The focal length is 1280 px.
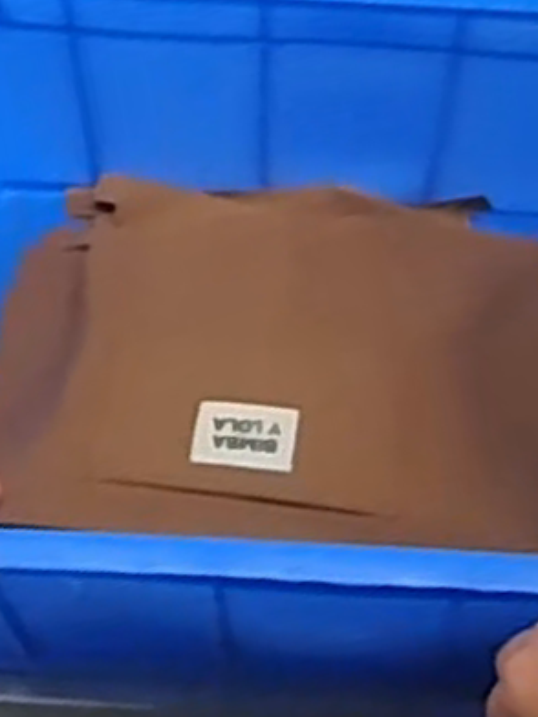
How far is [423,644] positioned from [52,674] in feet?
0.724

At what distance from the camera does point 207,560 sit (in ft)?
1.896

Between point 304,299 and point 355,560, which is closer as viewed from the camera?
point 355,560

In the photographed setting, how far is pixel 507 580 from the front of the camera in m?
0.559

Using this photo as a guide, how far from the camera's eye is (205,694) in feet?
2.440

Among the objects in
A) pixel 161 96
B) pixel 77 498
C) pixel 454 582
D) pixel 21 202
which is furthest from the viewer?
pixel 21 202

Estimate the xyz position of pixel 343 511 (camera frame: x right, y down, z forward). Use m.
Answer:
(0.041, 0.085, 0.707)

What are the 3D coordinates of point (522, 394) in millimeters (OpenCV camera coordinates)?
(159, 22, 796)

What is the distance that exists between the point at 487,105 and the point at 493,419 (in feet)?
0.640

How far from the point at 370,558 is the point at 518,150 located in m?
0.365

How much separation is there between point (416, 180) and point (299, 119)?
0.094 metres

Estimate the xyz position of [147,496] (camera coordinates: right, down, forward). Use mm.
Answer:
(-68, 77, 717)

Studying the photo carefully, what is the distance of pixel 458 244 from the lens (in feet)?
2.822

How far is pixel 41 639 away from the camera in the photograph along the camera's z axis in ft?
2.337

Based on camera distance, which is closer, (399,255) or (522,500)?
(522,500)

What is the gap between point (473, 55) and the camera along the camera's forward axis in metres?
0.751

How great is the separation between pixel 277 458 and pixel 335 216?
7.86 inches

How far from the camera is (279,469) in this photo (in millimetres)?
725

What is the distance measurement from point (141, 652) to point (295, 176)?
1.100 ft

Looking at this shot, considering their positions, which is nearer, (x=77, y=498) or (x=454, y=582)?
(x=454, y=582)

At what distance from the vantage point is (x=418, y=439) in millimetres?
751

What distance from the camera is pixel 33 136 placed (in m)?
0.841

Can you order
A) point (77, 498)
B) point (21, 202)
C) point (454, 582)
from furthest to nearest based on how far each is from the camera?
point (21, 202)
point (77, 498)
point (454, 582)
